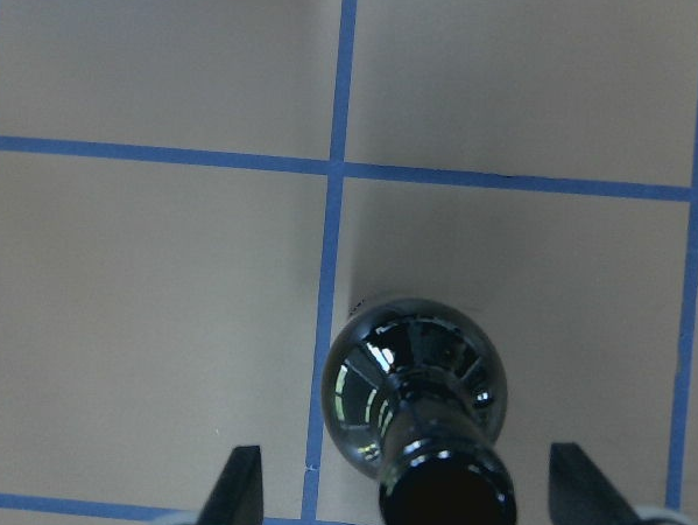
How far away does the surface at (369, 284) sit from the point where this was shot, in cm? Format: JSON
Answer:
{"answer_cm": 35.8}
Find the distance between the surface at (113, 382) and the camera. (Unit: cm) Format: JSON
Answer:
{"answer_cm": 36.4}
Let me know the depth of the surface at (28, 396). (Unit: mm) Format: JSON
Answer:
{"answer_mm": 365}
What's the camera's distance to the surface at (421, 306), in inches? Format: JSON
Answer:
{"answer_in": 8.7}
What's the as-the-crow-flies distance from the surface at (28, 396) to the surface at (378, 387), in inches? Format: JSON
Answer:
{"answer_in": 11.2}
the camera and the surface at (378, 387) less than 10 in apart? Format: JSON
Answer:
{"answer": true}
